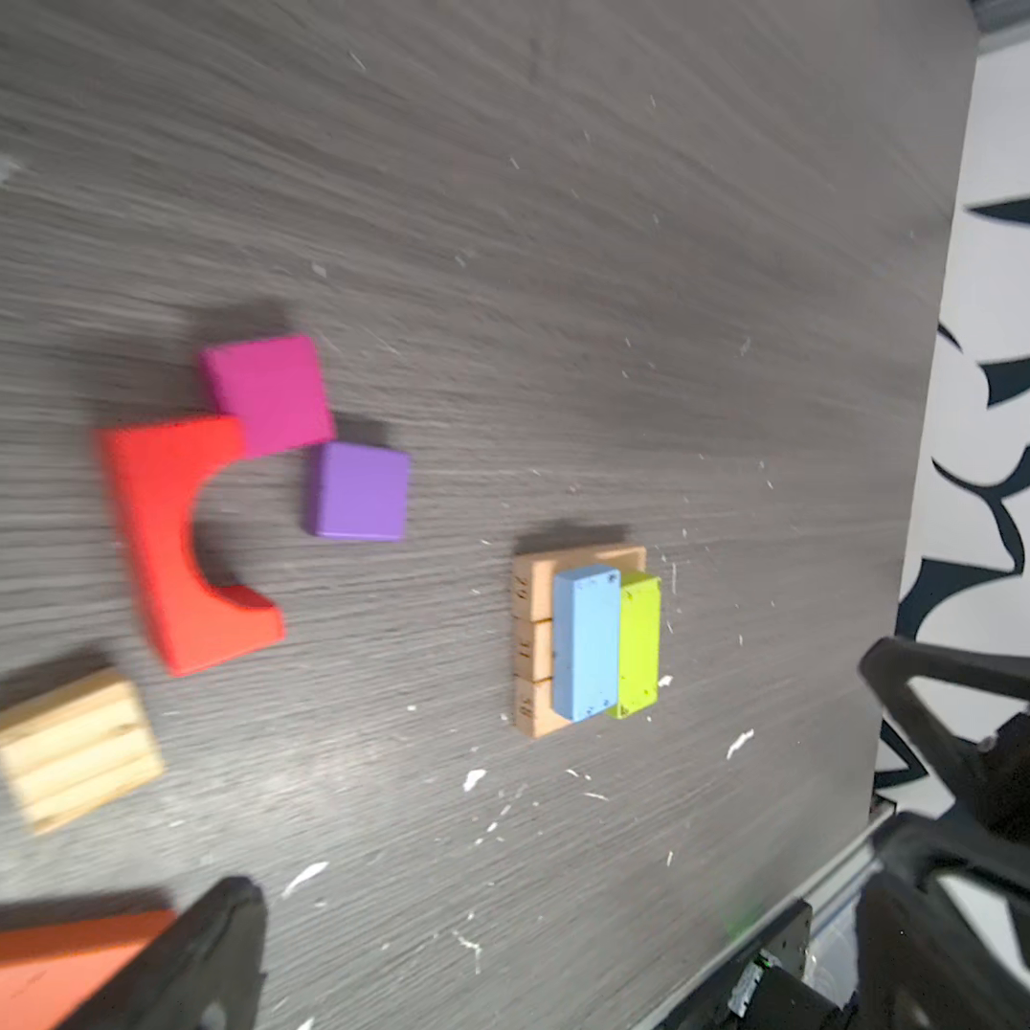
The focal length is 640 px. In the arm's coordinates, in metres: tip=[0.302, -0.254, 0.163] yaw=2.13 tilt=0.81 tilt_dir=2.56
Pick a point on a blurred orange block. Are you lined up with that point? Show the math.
Blurred orange block: pixel (8, 994)
Where the gripper would land, going straight down: (212, 662)
Error right in the picture ≈ -0.057 m
Error up in the picture ≈ -0.068 m
Picture right, in the arm's axes = (cos(yaw), sin(yaw)) = (cos(2.13), sin(2.13)) = (-0.531, 0.848)
Picture up, in the arm's axes = (-sin(yaw), cos(yaw)) = (-0.848, -0.531)
Move = error right × picture right + error up × picture up = -0.057 × (-0.531, 0.848) + (-0.068) × (-0.848, -0.531) = (0.088, -0.012) m
Target = tip + move = (0.302, -0.254) + (0.088, -0.012) = (0.390, -0.266) m
Length of the move = √(0.088² + (-0.012)²) = 0.089 m
Lined up (within 0.02 m)? 0.089 ≥ 0.02, so no
